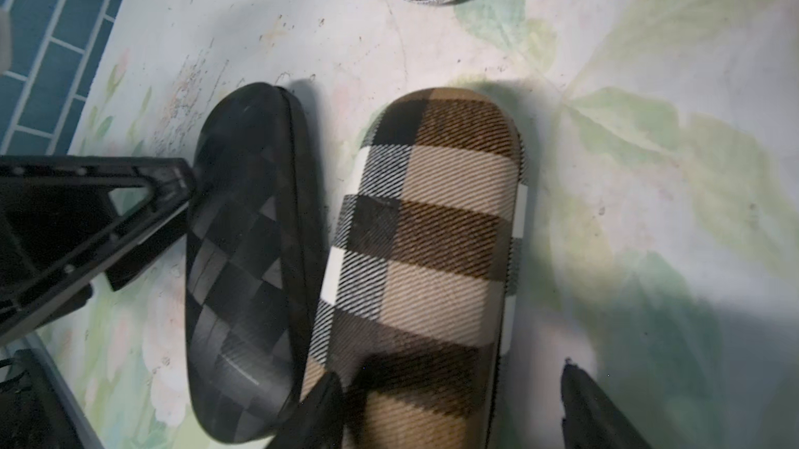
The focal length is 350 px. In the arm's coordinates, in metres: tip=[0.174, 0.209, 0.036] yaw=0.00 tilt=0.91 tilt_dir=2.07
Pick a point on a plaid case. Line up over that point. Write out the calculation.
Plaid case: at (424, 251)
Spot straight below the gripper: (450, 381)
Gap right in the picture ≈ -0.005 m
Gap up in the picture ≈ 0.033 m
Picture right, in the arm's axes = (cos(yaw), sin(yaw)) = (cos(0.00), sin(0.00)) = (1.000, 0.000)
Picture up, in the arm's axes = (-sin(yaw), cos(yaw)) = (0.000, 1.000)
Move = gap right * picture right + gap up * picture up = -0.005 * (1.000, 0.000) + 0.033 * (0.000, 1.000) = (-0.005, 0.033) m
New position = tip + move = (0.174, 0.209) + (-0.005, 0.033) = (0.169, 0.242) m
Distance to move = sqrt((-0.005)^2 + 0.033^2) = 0.033 m
Lined up before moving (within 0.02 m)? 0.033 >= 0.02, so no
